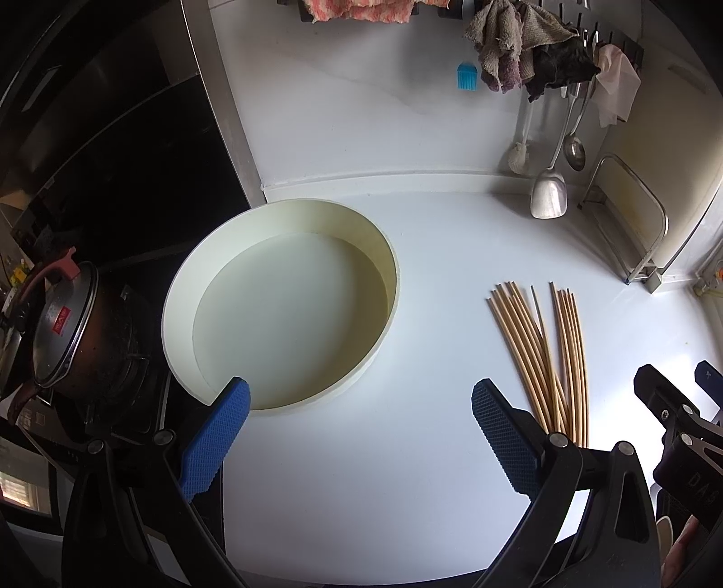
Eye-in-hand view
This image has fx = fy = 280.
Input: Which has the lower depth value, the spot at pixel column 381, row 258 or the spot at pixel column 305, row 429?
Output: The spot at pixel column 305, row 429.
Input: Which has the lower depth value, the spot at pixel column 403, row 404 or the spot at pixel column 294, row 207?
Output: The spot at pixel column 403, row 404.
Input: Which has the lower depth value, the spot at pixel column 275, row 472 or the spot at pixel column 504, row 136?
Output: The spot at pixel column 275, row 472.
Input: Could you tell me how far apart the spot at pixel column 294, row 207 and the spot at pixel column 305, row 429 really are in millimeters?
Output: Around 286 mm.
